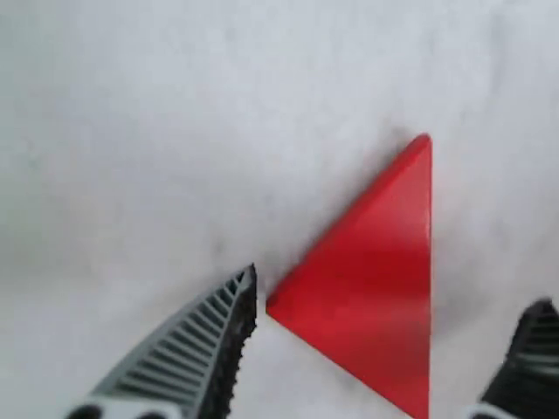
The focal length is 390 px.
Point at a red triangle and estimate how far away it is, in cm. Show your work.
Pixel: (355, 300)
Edges: (287, 275), (430, 276)
Size in the image = sqrt((430 - 287)^2 + (276 - 275)^2) = 143 px
Real size: about 4.2 cm
Distance = focal length * real size / size in the image = 390 * 4.2 / 143 = 11.5 cm
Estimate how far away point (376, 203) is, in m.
0.108
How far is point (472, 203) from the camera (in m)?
0.119
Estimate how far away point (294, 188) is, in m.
0.117
